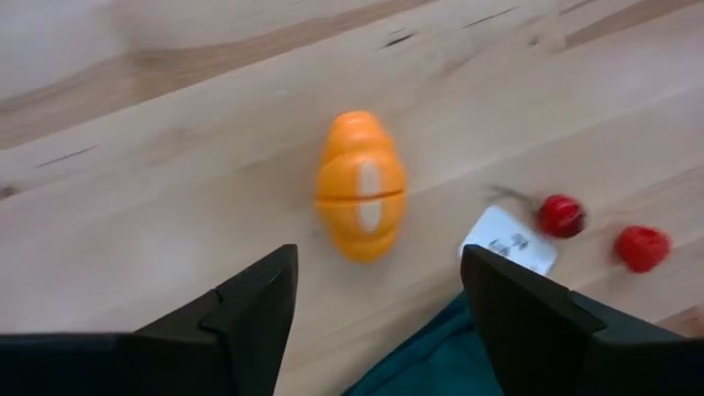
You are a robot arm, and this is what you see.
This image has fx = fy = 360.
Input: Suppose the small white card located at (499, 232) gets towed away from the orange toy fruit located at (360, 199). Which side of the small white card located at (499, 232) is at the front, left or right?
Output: right
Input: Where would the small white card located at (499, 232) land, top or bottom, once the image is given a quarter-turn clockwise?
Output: bottom
